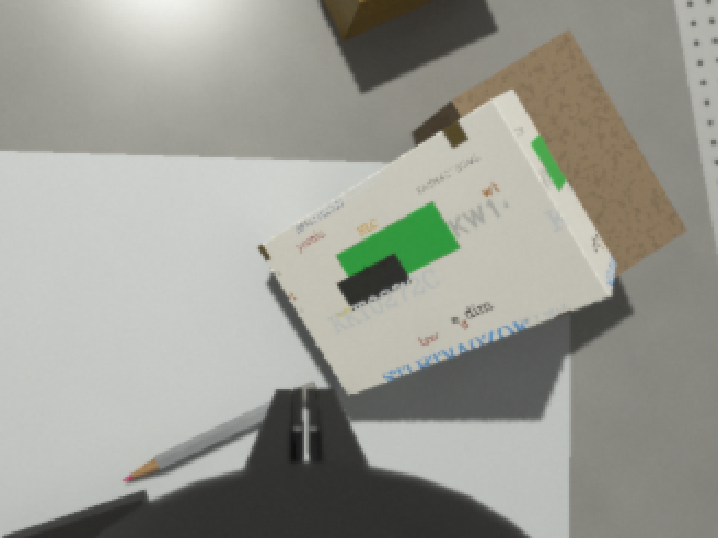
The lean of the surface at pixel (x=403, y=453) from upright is 90°.
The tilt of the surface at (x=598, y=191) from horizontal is 0°.
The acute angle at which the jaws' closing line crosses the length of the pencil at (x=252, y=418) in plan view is 23°.
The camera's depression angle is 80°.
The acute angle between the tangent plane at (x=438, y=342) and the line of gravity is 51°.
